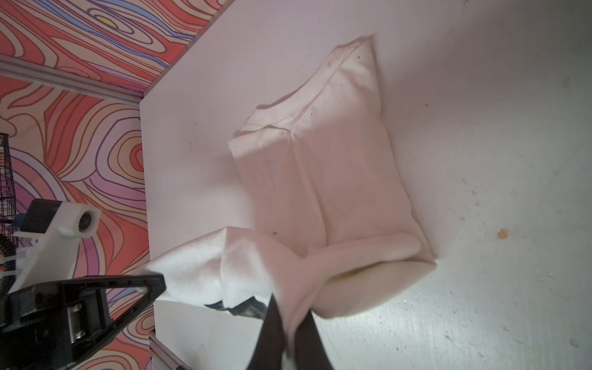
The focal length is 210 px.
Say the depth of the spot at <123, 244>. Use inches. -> It's about 25.7 in away.
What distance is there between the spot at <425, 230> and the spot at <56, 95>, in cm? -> Roughly 88.9 cm in a straight line.
